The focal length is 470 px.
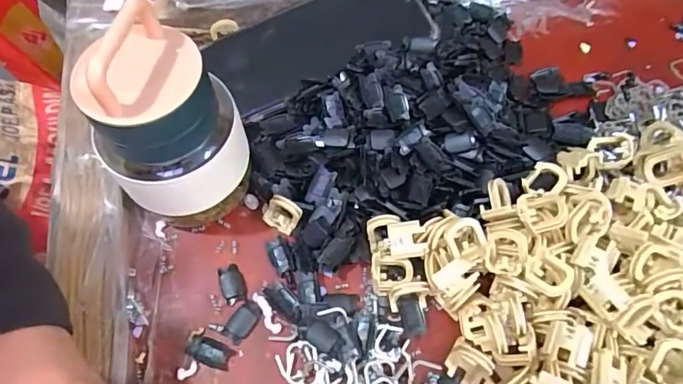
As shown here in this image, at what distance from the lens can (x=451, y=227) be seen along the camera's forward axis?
0.266 metres

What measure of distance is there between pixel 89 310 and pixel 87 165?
0.311 ft

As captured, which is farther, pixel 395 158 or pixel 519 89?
pixel 519 89

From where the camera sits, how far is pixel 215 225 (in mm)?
300

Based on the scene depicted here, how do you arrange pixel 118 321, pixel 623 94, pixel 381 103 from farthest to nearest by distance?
pixel 623 94 > pixel 381 103 > pixel 118 321

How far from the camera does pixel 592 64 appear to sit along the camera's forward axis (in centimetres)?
35.6

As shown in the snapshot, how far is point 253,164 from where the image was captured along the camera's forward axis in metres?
0.302

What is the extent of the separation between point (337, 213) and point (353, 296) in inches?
2.02

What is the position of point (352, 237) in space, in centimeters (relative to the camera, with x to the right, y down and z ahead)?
(0.7, 2.8, 28.4)

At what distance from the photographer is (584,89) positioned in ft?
1.133

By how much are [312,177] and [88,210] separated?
0.140m

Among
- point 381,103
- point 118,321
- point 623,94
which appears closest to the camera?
point 118,321

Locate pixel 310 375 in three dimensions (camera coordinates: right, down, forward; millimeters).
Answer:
(-17, 101, 258)

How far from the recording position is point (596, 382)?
0.233 metres

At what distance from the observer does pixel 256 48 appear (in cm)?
33.8

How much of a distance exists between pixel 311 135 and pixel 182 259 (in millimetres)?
112

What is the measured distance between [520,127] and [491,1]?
13.3 cm

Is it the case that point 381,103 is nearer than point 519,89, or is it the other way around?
point 381,103

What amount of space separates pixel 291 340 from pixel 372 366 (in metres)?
0.047

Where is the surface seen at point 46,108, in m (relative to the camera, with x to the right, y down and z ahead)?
(-0.466, -0.131, 0.737)

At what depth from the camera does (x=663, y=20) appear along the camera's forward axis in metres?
0.376

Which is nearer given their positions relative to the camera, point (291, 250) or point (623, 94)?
point (291, 250)

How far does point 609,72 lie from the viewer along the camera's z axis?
35.4 centimetres
